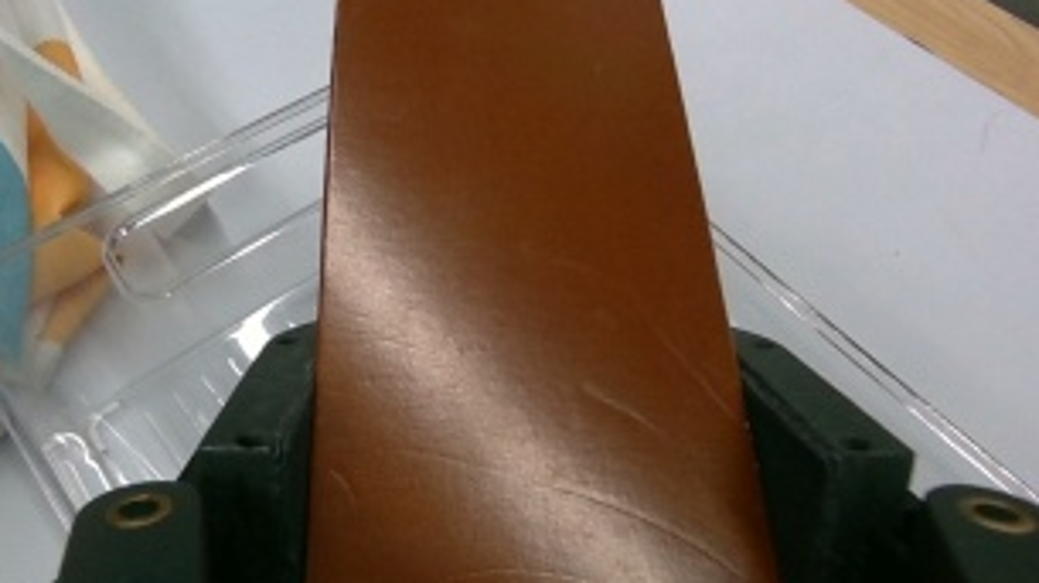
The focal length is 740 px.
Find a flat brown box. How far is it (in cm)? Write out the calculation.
Pixel: (516, 332)
Endpoints: (318, 330), (727, 330)
Span in the image = 727 - 318 = 409 px
Real span ~ 4.8 cm
Distance = focal length * real span / span in the image = 740 * 4.8 / 409 = 8.7 cm
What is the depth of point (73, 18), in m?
0.318
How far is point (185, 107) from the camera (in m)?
0.295
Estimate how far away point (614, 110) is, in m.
0.100
